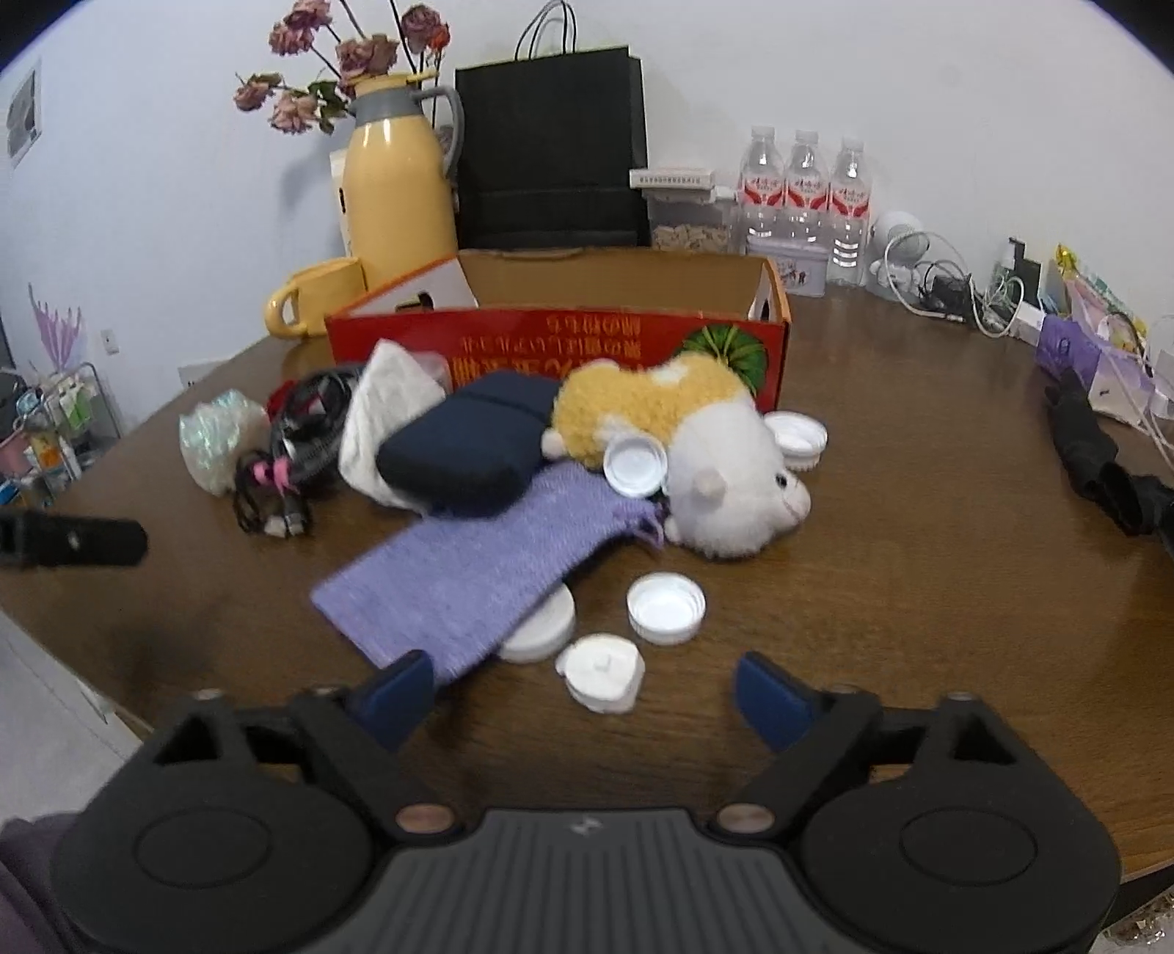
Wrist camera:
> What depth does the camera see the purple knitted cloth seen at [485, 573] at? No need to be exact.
roughly 22 centimetres
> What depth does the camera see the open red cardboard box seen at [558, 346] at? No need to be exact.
roughly 33 centimetres
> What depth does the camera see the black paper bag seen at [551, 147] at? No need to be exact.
roughly 58 centimetres
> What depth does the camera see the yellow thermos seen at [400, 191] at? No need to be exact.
roughly 53 centimetres
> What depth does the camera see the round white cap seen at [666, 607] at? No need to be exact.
roughly 21 centimetres
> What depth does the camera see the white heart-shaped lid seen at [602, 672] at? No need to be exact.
roughly 18 centimetres
